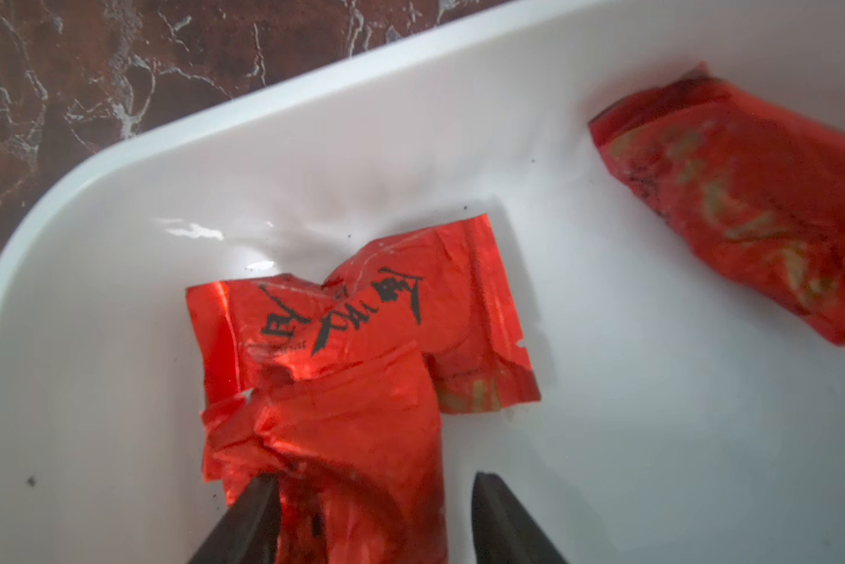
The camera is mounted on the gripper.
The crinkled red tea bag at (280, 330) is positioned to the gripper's left.
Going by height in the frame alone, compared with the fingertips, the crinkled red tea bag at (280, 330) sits higher.
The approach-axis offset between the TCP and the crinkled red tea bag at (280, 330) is 2.5 centimetres.
